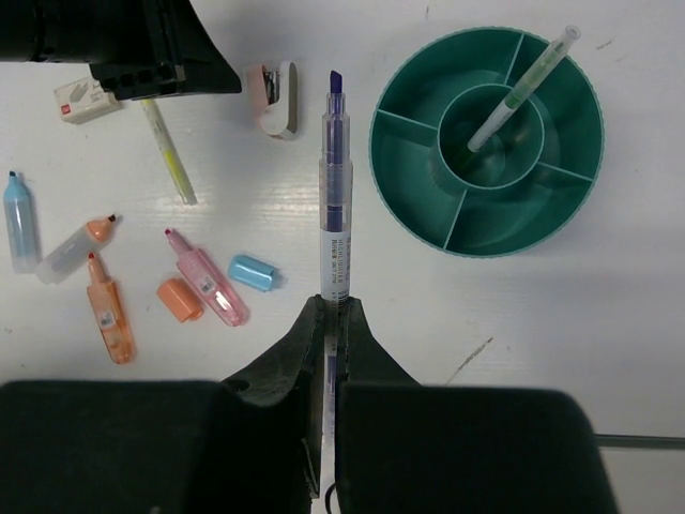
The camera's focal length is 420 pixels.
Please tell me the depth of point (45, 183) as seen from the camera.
41.9 cm
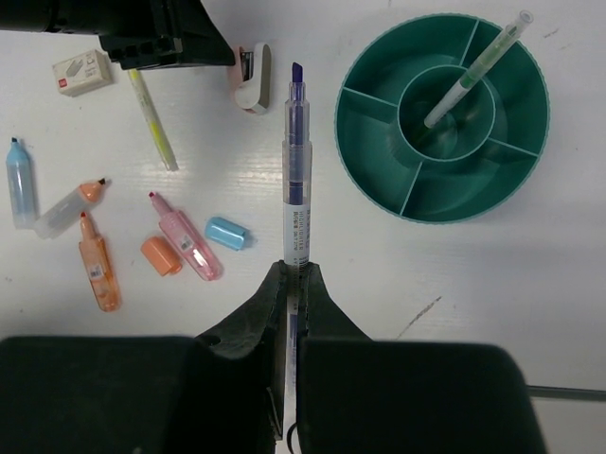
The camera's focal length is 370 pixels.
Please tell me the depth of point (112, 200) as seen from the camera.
40.8 cm
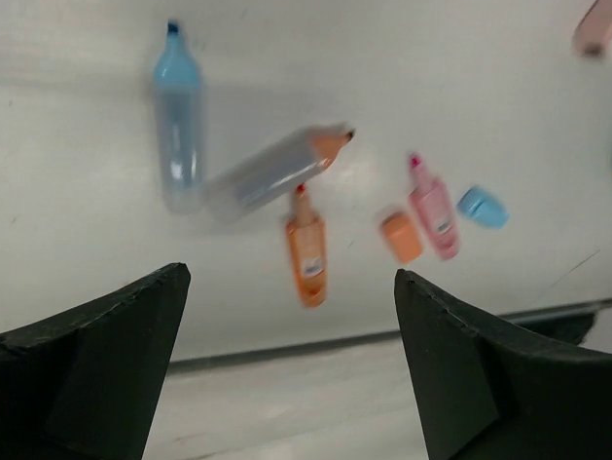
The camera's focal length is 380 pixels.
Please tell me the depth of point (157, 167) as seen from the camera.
22.1 cm
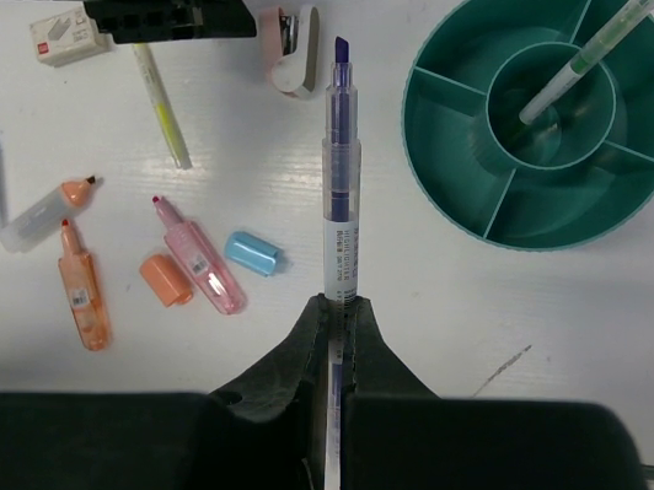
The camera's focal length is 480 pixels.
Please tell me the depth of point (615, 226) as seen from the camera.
24.8 cm
